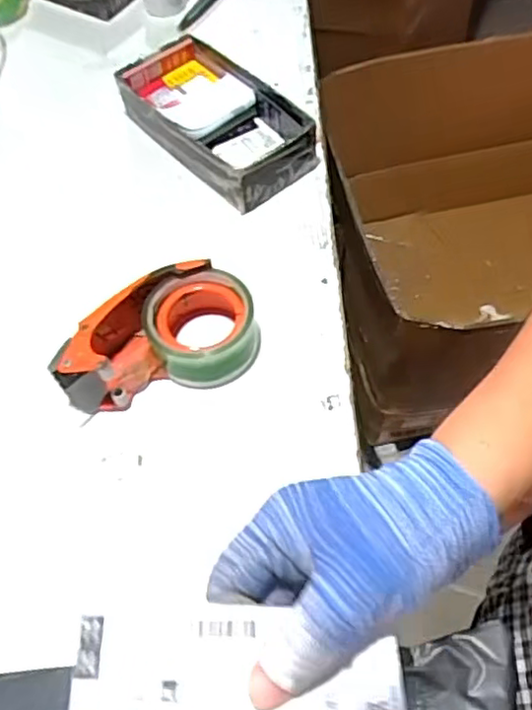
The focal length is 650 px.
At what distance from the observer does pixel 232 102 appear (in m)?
0.682

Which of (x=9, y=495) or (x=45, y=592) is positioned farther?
(x=9, y=495)

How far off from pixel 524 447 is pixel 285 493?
108 millimetres

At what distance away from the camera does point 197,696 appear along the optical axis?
254 mm

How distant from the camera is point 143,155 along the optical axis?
70.0 cm

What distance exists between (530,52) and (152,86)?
0.779 m

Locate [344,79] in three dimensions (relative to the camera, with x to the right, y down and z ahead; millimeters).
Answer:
(133, -466, 1084)

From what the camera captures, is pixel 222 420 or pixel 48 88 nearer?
pixel 222 420

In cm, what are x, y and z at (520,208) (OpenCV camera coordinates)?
(56.0, -32.2, 140.3)

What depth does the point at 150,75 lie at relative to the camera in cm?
68.7

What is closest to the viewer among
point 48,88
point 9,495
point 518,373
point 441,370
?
point 518,373

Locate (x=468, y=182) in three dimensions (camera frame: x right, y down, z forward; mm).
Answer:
(429, -364, 1353)

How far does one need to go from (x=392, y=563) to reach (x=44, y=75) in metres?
0.732

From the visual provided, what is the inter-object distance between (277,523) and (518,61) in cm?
114.1

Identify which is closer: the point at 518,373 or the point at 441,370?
the point at 518,373

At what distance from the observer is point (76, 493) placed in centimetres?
50.3

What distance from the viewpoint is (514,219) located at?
1.415 m

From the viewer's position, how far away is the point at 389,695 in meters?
0.261

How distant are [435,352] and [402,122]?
0.545m

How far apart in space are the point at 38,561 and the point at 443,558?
333mm

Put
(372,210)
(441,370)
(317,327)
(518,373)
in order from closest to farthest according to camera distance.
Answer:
(518,373), (317,327), (441,370), (372,210)

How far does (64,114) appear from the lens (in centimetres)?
72.6

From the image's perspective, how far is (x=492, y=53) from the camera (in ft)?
3.663
